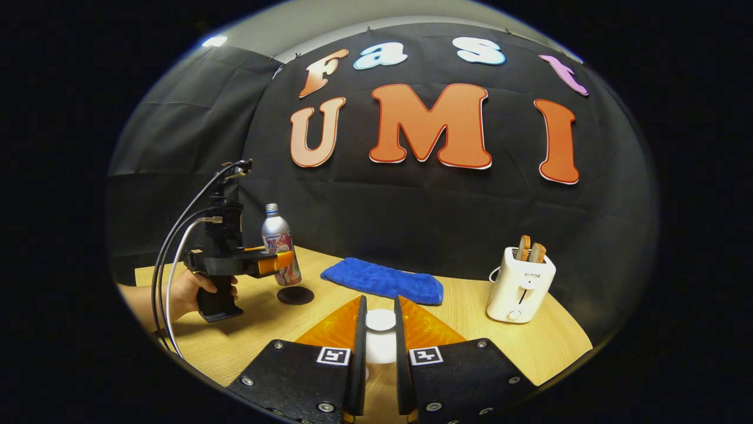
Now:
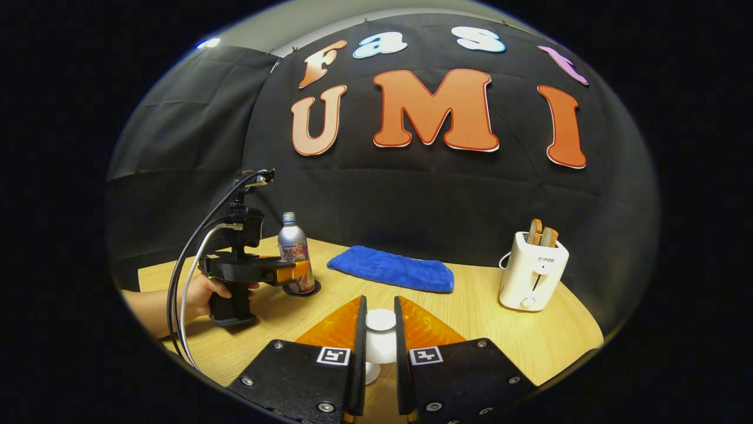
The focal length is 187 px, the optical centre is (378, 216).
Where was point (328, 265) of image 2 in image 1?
[321, 275]
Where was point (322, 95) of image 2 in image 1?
[321, 106]
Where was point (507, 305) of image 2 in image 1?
[494, 317]
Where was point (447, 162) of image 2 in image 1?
[440, 178]
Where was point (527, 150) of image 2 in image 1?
[519, 166]
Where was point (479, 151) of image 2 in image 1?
[472, 168]
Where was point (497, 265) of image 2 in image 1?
[487, 278]
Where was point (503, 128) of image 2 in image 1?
[496, 144]
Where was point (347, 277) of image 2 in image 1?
[340, 288]
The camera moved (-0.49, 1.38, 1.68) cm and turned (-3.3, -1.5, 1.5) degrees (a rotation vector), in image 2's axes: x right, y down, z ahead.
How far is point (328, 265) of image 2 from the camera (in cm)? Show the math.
Same point in image 1: (321, 275)
Lens distortion: too large to triangulate
Depth by eye: about 51.6 cm
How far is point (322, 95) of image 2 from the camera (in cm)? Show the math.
Same point in image 1: (321, 106)
Lens distortion: too large to triangulate
Depth by eye: about 58.1 cm
